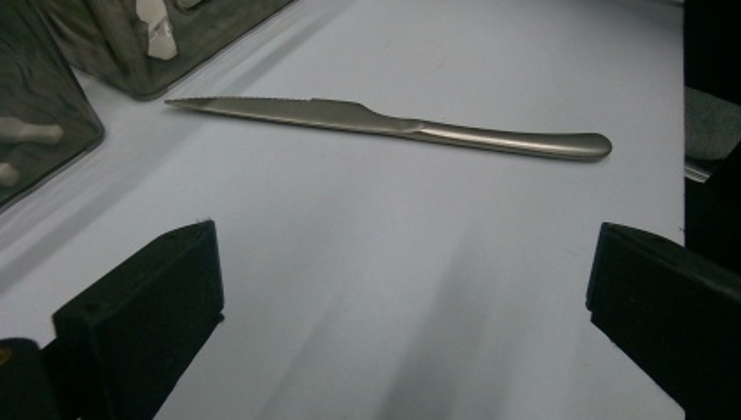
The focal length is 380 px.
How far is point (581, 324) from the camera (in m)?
0.15
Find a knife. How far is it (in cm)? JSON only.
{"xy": [343, 116], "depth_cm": 19.5}
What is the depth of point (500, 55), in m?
0.25
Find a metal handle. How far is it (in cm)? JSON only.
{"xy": [588, 146], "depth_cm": 20.2}
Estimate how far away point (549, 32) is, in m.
0.28
